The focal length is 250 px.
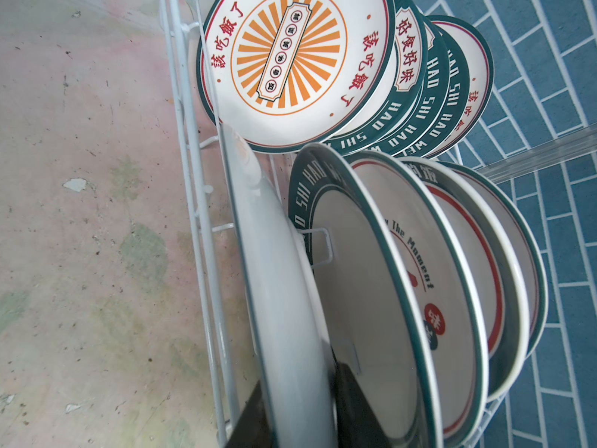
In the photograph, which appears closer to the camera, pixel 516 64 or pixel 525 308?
pixel 525 308

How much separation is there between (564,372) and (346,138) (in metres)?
0.467

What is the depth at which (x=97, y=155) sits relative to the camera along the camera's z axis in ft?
0.652

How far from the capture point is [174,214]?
0.720 feet

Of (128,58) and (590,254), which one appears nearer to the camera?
(128,58)

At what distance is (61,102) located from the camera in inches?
7.67

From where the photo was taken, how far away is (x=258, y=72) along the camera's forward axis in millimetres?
239

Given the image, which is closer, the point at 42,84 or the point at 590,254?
the point at 42,84

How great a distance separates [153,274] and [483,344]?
215mm

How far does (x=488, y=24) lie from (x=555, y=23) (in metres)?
0.086

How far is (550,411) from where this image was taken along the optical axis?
1.165ft

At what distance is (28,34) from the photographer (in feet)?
0.637

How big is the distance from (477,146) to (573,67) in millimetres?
179

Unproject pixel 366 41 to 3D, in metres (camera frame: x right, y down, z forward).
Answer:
(0.058, -0.144, 0.218)

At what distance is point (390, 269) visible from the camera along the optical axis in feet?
0.265

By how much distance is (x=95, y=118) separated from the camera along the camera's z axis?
204mm

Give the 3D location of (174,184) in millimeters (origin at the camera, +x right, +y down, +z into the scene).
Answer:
(-110, -32, 226)
